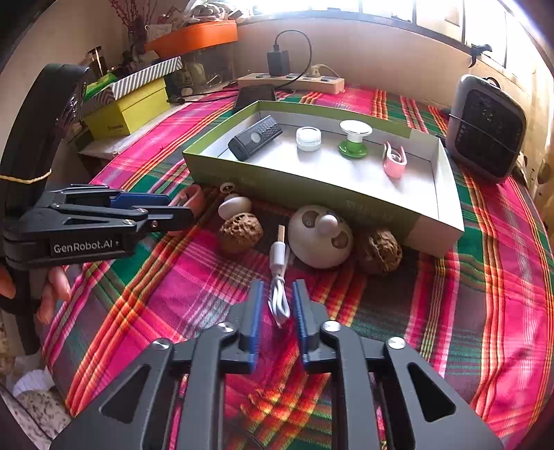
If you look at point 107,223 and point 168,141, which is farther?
point 168,141

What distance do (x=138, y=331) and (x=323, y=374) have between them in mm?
125

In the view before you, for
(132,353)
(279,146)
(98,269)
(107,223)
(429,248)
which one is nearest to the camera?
(107,223)

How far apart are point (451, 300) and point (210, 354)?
154 millimetres

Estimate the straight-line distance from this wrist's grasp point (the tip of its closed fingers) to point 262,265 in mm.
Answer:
22

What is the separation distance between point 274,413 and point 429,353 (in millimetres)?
99

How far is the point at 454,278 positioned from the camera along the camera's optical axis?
0.378 ft

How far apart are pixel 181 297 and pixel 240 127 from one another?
20.7 centimetres

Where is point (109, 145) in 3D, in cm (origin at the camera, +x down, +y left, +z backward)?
(-20.1, 38.3, -35.1)

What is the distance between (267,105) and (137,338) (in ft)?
0.965

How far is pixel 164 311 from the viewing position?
125mm

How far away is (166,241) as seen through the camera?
0.534ft

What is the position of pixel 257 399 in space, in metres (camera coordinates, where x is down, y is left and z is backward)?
(0.091, 0.010, -0.090)

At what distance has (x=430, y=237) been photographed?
12.2 cm

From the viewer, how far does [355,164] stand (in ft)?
0.653

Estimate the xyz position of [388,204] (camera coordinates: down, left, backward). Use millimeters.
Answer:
(-18, -72, -122)

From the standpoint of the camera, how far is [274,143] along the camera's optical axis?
0.769ft

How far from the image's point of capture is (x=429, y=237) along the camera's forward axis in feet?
0.401

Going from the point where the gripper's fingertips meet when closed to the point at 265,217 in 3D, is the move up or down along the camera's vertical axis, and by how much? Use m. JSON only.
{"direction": "up", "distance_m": 0.048}

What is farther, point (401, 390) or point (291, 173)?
point (291, 173)

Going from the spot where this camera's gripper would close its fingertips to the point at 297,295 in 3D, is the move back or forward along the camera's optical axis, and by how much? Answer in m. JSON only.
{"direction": "back", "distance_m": 0.031}

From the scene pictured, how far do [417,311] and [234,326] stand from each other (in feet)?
0.371

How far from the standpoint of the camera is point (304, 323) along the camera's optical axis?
7.9 cm

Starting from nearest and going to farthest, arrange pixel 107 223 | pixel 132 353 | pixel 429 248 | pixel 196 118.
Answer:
pixel 107 223, pixel 132 353, pixel 429 248, pixel 196 118

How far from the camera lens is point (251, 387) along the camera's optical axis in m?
0.094

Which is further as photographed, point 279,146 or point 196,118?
point 196,118

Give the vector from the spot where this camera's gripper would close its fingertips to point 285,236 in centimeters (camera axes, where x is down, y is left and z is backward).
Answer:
(-3.4, -0.6, -2.5)
